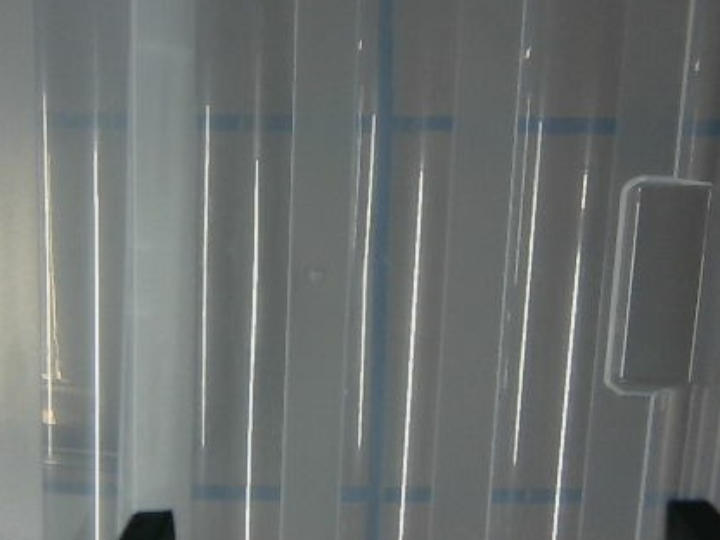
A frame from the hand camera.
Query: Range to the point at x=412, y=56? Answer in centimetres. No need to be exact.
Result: ~48cm
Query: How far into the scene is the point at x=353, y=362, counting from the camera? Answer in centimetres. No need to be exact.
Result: ~51cm
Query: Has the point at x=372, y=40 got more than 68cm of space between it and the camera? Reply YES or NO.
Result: NO
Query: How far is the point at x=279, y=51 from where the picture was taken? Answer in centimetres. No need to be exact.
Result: ~47cm
